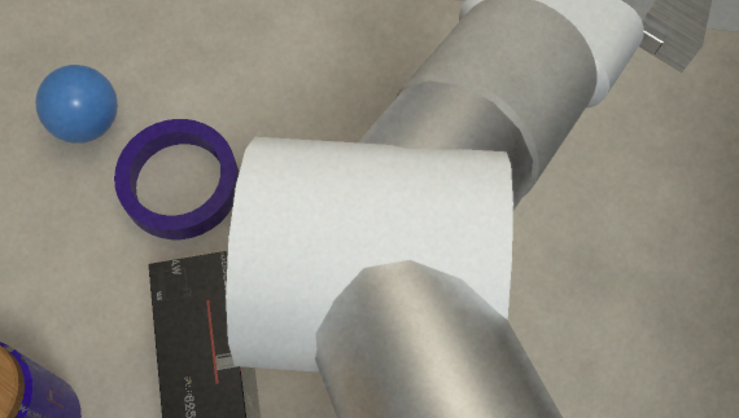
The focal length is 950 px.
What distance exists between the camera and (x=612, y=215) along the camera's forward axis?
79.3 centimetres

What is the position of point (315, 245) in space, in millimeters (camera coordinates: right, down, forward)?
(-18, 12, 314)

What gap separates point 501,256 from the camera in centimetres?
31.2

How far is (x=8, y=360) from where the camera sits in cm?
61.7

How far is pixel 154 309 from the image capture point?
663 mm

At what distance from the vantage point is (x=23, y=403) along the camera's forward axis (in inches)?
24.54

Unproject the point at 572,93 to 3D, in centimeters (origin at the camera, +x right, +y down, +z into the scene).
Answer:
(8.5, -4.8, 39.6)

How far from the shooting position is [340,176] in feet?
1.071

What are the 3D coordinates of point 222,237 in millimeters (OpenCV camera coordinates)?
(-123, 24, 790)

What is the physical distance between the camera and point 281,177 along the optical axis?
32.5cm

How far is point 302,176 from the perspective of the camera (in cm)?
32.6

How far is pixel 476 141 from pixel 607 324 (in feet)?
1.460

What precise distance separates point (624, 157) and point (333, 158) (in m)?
0.532

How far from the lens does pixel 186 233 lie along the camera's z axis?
0.779 meters
